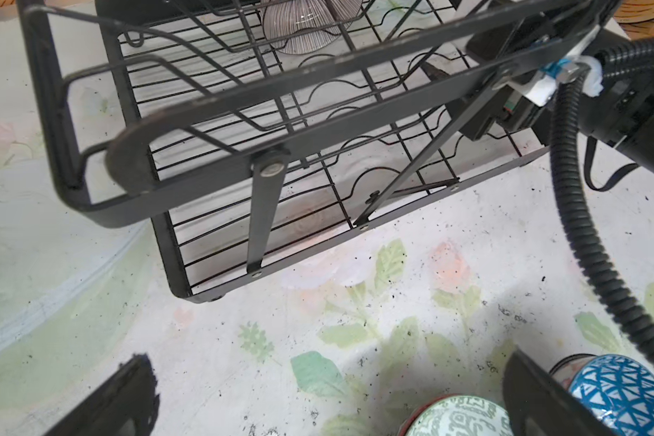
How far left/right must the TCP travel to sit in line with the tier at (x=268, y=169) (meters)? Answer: Left by 0.020 m
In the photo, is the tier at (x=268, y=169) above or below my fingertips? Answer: Above
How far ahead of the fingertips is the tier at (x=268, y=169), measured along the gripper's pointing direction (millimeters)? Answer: ~47 mm
